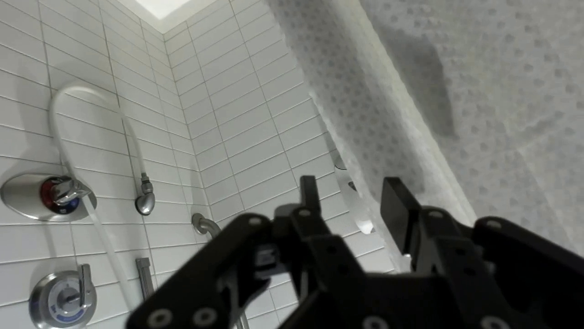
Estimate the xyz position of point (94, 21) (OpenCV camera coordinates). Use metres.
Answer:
(-0.655, -0.474, 1.106)

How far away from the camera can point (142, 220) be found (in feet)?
3.09

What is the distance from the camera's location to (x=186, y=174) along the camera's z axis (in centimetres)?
123.7

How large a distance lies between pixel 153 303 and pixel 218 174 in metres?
1.25

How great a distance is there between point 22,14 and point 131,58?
1.248ft

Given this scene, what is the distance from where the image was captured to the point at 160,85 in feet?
4.38

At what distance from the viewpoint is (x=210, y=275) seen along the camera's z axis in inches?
3.60

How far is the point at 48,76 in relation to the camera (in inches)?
33.39

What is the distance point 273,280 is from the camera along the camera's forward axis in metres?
1.16

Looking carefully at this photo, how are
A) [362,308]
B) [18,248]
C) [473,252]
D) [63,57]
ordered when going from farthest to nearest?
[63,57] → [18,248] → [473,252] → [362,308]

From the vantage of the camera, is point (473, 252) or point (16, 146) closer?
point (473, 252)

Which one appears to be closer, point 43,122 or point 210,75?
point 43,122

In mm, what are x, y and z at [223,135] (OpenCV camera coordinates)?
(-277, -118, 1336)

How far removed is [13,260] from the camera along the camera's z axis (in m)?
0.60

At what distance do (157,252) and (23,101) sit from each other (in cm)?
48.9

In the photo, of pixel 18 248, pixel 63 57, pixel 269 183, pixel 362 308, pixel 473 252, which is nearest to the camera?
pixel 362 308

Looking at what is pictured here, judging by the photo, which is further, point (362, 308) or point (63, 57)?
point (63, 57)

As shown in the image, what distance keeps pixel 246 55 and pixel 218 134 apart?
0.35 meters

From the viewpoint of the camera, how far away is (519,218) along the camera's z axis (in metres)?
0.17

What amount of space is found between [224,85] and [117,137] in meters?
0.52

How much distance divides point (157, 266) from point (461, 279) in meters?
0.97

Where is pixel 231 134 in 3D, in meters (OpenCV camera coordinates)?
(-0.242, -0.122, 1.326)

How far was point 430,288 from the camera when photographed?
91 mm
